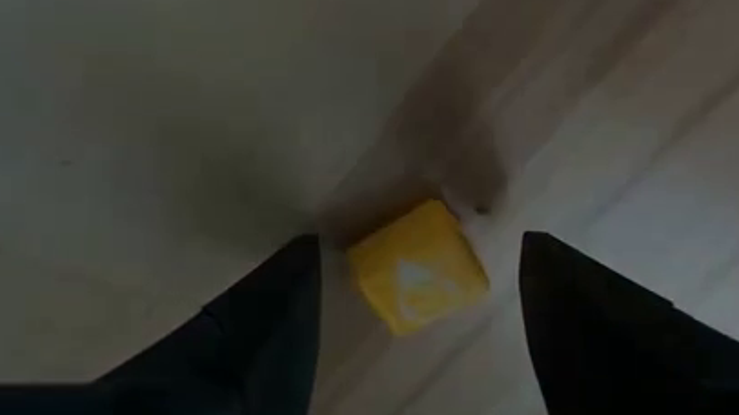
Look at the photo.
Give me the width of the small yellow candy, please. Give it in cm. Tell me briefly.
Around 2.2cm across.
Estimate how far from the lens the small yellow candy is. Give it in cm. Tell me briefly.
About 10.5cm.
